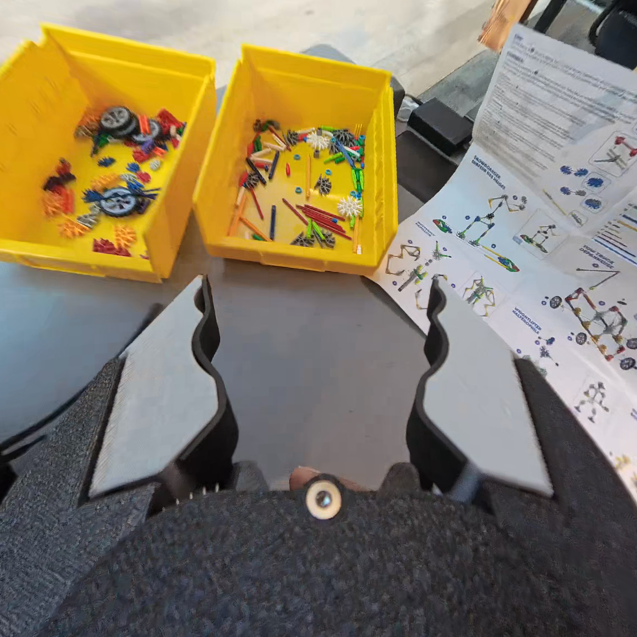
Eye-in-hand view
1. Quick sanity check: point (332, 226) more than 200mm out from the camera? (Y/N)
Y
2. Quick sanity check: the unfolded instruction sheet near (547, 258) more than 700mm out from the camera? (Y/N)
N
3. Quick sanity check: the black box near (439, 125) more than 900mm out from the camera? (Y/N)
N
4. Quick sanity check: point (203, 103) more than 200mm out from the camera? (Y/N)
Y
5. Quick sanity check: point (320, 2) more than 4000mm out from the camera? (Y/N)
N
